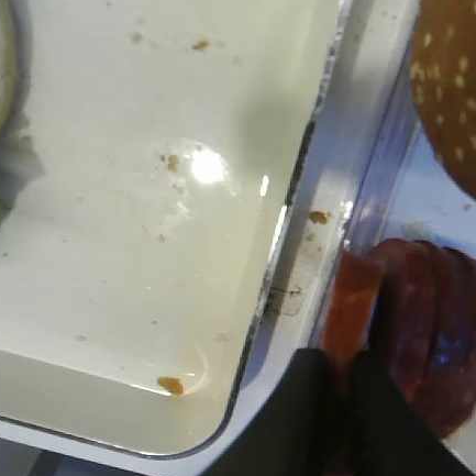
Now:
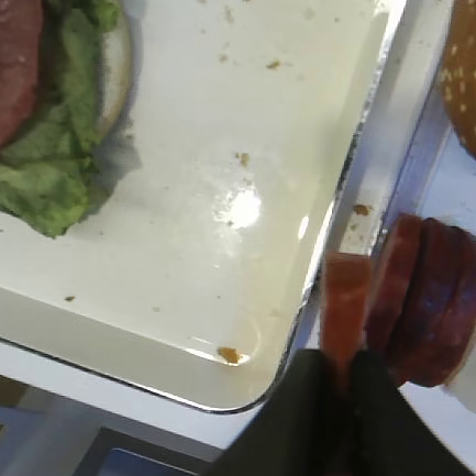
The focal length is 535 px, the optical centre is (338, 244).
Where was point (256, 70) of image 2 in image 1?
[179, 52]
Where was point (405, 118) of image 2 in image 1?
[366, 108]
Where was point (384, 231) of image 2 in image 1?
[346, 241]
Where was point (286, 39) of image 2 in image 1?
[214, 11]
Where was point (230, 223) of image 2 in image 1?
[161, 238]
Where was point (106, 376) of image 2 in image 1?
[23, 423]
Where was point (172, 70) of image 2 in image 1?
[71, 54]
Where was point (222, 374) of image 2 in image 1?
[166, 406]
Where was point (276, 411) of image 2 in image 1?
on the gripper
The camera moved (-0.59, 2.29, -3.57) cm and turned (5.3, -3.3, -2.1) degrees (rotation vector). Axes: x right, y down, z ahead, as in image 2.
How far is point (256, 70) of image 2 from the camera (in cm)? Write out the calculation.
Same point in image 1: (179, 52)
Lens distortion: small
Without the rotation = (179, 52) rotated by (-5.3, 3.3, 2.1) degrees = (222, 104)
Parallax in x = 222 - 256 = -34 px
Pixels from centre = 222 - 338 = -116 px
Depth = (focal length * move right - pixels from centre * move ahead) / parallax = (535 * (-0.59) - (-116) * (-3.57)) / (-34) = (-315.65 - 414.12) / (-34) = -729.77 / (-34) = 21.5 cm
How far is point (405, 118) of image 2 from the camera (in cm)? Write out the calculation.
Same point in image 1: (366, 108)
Lens distortion: small
Without the rotation = (366, 108) rotated by (-5.3, 3.3, 2.1) degrees = (400, 161)
Parallax in y = 161 - 118 = 43 px
Pixels from centre = 161 - 244 = -83 px
Depth = (focal length * move down - pixels from centre * move ahead) / parallax = (535 * 2.29 - (-83) * (-3.57)) / 43 = (1225.15 - 296.31) / 43 = 928.84 / 43 = 21.6 cm
